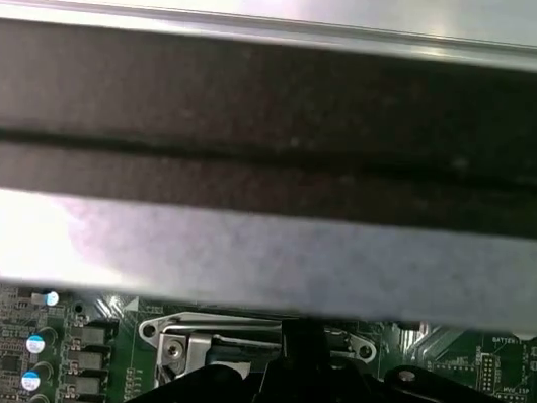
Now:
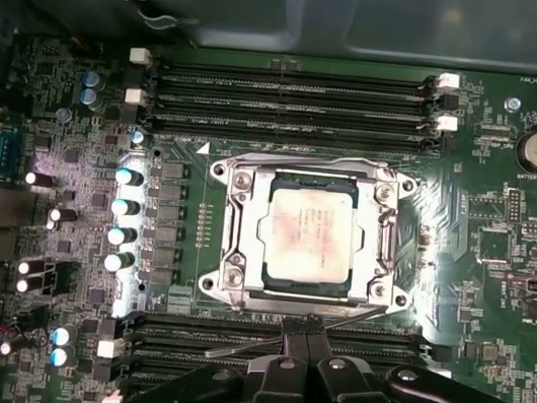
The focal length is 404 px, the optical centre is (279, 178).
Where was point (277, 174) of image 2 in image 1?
[213, 340]
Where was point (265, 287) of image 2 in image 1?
out of view
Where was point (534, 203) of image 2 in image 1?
[511, 371]
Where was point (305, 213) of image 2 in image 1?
hidden
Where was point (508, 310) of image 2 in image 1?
out of view
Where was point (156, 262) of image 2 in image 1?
out of view
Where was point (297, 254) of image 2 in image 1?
out of view
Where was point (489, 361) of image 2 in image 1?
out of view
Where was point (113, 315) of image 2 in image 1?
out of view
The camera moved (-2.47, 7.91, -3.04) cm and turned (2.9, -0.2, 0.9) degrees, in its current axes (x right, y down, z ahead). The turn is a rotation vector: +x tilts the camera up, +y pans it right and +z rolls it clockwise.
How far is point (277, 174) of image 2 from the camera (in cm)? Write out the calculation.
Match in image 1: (213, 340)
Lens distortion: small
With the camera's turn undone = (213, 340) rotated by (-2.9, 0.2, -0.9) degrees = (216, 365)
Parallax in y = 365 − 174 = 191 px
Pixels from centre = 365 − 178 = 187 px
Depth = (focal length × move down − pixels from centre × move ahead) / parallax = (404 × 7.91 − 187 × (-3.04)) / 191 = (3195.64 − (-568.48)) / 191 = 3764.12 / 191 = 19.7 cm
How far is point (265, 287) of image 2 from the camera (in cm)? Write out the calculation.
Match in image 1: out of view, so can't triangulate
Estimated depth ≈ 19.2 cm
